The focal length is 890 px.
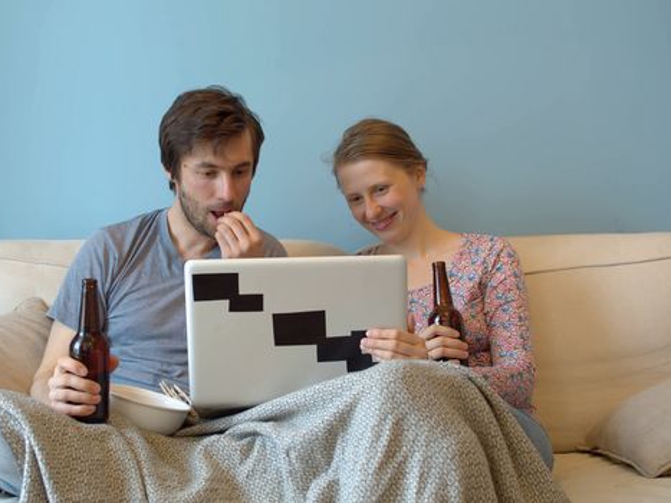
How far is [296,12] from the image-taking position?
7.39 feet

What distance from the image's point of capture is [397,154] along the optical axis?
6.10ft

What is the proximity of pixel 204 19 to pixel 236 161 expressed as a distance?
686 millimetres

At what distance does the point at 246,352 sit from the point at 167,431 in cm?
21

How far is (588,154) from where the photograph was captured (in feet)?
7.43

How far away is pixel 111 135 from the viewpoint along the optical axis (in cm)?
225

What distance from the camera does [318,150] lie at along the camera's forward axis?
7.40 ft

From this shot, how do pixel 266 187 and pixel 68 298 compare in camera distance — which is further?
pixel 266 187

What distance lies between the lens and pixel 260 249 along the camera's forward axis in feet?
5.43

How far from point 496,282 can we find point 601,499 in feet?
1.66

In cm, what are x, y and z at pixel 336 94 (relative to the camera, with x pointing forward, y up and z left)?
(225, 40, 0)

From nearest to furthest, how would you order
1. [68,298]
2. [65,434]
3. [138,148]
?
1. [65,434]
2. [68,298]
3. [138,148]

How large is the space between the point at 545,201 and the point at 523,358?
70 centimetres

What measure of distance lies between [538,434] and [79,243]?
3.73 feet

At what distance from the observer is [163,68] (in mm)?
2249

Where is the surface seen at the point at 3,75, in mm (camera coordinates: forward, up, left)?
(2255, 453, 854)

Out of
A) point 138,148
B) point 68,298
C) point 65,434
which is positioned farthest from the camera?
point 138,148

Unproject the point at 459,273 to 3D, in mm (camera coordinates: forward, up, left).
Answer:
(1825, -45, -251)

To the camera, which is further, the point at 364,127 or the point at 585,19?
the point at 585,19

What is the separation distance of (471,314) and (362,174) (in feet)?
1.19

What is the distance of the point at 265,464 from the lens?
129 cm

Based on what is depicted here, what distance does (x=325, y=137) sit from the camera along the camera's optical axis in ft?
7.40

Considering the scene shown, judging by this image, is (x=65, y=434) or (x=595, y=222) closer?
(x=65, y=434)
